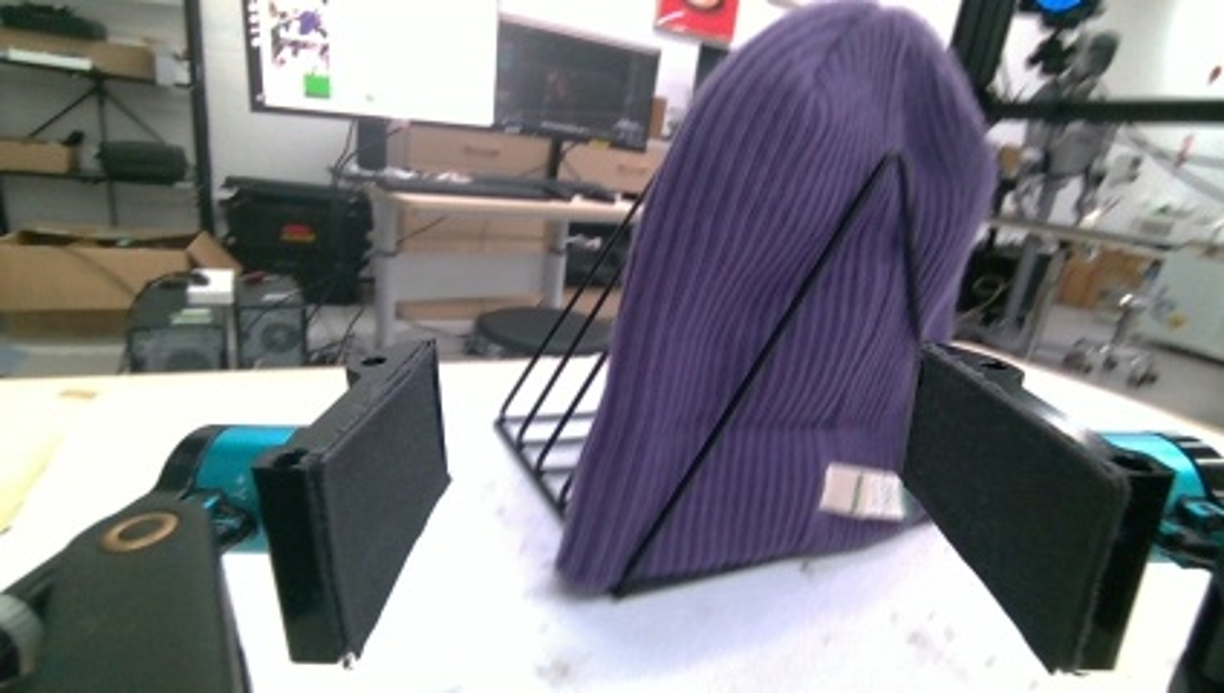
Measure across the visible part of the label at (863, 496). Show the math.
True span ≈ 2.4 cm
Edge pixels: (860, 519), (868, 468)
Span in pixels = sqrt((868 - 860)^2 + (519 - 468)^2) = 52 px
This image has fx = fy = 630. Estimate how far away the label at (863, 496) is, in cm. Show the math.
Distance from the camera = focal length * true span / span in pixels = 630 * 2.4 / 52 = 29.1 cm
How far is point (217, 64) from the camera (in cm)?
257.0
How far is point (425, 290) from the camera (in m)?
1.936
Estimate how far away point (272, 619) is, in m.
0.208
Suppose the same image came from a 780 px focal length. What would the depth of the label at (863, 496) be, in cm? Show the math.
Distance from the camera = focal length * true span / span in pixels = 780 * 2.4 / 52 = 36.0 cm
